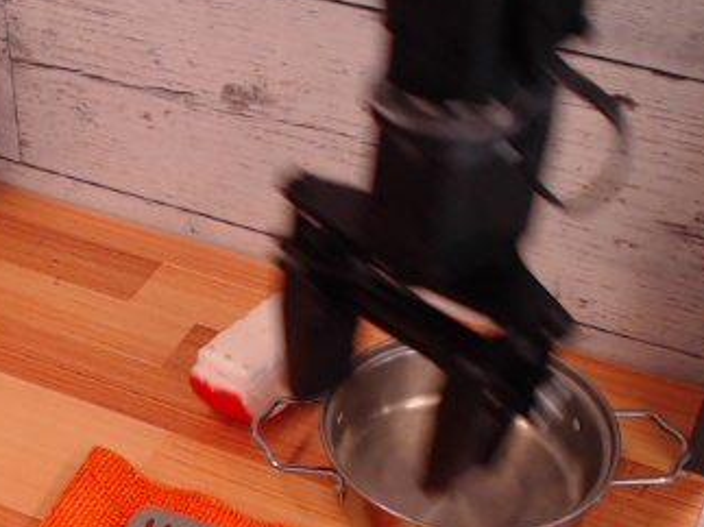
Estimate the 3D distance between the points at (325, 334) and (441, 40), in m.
0.111
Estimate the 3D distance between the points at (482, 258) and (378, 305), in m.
0.034
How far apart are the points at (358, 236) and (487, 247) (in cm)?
3.6
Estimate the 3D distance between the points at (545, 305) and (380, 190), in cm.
5.5
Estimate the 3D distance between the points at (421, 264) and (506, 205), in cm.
3.1
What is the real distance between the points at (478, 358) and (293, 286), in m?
0.068
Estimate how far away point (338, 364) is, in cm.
43.1
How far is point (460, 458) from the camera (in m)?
0.379
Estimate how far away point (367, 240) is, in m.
0.376
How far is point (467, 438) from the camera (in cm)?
37.3
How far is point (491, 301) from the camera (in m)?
0.356
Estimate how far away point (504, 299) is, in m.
0.357
